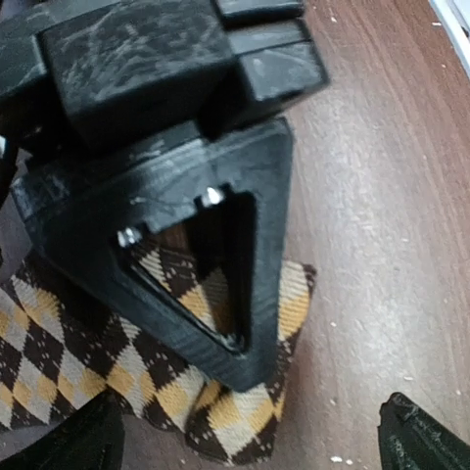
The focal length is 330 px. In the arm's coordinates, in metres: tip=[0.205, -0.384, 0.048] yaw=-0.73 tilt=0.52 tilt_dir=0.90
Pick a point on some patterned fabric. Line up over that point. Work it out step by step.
Patterned fabric: pixel (37, 348)
Spot straight below the gripper: (252, 402)
Offset right in the picture ~ -0.104 m
Offset up in the picture ~ 0.006 m
Picture right, in the arm's axes = (cos(yaw), sin(yaw)) = (cos(-0.73), sin(-0.73)) = (0.745, -0.667)
Picture up, in the arm's axes = (-sin(yaw), cos(yaw)) = (0.667, 0.745)
Move = offset right * picture right + offset up * picture up = -0.104 * (0.745, -0.667) + 0.006 * (0.667, 0.745) = (-0.073, 0.074) m
New position = tip + move = (0.205, -0.384) + (-0.073, 0.074) = (0.132, -0.310) m
Length of the move = sqrt((-0.073)**2 + 0.074**2) = 0.104 m
Lined up before the move (within 0.02 m)? 0.104 >= 0.02, so no
